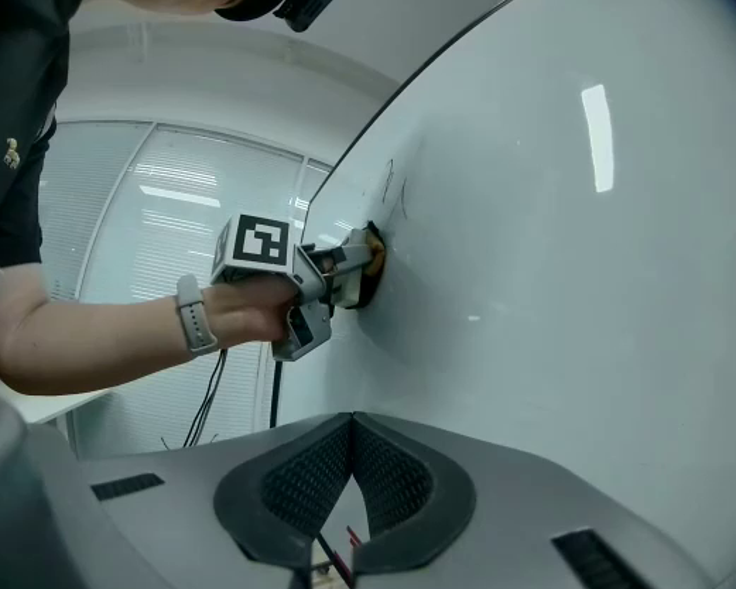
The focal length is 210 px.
Camera-to-spot at <233, 315> range? A rough figure will do.
Answer: Roughly 187 millimeters.
which is nearer, the spot at <461, 270> or the spot at <253, 420>
Answer: The spot at <461, 270>.
Depth-wise, which is further back, the spot at <319, 122> or the spot at <263, 154>?
Answer: The spot at <319, 122>.
